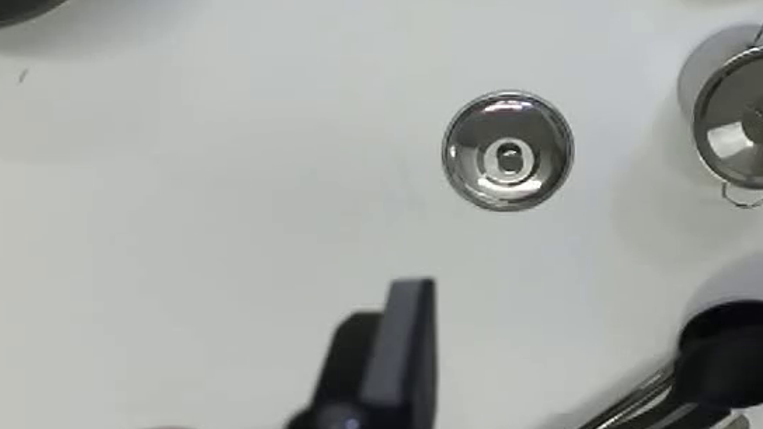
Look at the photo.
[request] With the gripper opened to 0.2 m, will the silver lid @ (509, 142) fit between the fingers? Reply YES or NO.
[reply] YES
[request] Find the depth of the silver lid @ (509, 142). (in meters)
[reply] 0.724
